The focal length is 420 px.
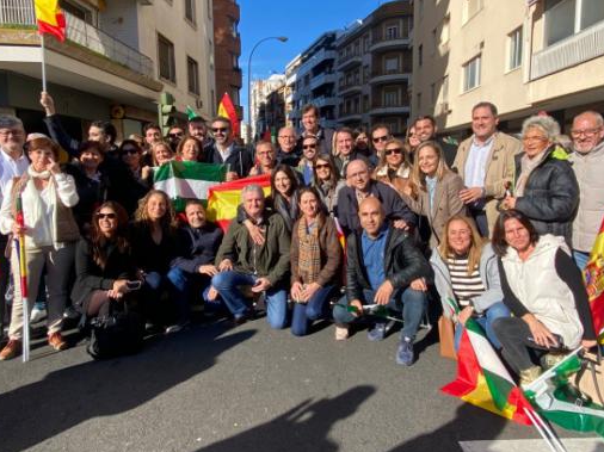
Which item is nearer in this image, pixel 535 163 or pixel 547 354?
pixel 547 354

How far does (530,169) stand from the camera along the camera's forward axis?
386 centimetres

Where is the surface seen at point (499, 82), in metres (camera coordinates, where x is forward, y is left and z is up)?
(17.01, -8.15, 5.91)

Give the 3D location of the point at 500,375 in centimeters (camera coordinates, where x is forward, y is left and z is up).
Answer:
(280, -132, -99)

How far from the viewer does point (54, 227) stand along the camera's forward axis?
4001mm

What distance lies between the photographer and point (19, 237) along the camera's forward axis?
384 centimetres

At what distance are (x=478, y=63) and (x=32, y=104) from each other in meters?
17.8

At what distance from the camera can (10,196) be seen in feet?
12.8

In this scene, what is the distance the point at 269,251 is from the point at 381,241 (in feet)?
4.10

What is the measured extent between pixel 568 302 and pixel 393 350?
59.3 inches

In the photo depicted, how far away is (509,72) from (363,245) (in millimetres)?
15569

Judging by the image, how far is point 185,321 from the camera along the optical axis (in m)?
4.66

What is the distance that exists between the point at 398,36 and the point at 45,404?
4819 centimetres

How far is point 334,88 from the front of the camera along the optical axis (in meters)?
62.6

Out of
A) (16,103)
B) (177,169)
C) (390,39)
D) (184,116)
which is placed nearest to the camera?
(177,169)

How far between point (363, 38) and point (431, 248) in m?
51.4

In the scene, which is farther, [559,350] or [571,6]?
[571,6]

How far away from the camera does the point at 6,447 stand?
8.86ft

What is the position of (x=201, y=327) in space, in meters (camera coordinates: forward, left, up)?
(4.59, 1.07, -1.08)

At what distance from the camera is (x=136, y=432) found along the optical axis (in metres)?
2.80

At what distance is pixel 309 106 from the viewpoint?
627cm

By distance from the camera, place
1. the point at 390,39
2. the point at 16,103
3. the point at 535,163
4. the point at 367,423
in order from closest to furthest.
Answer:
the point at 367,423 → the point at 535,163 → the point at 16,103 → the point at 390,39
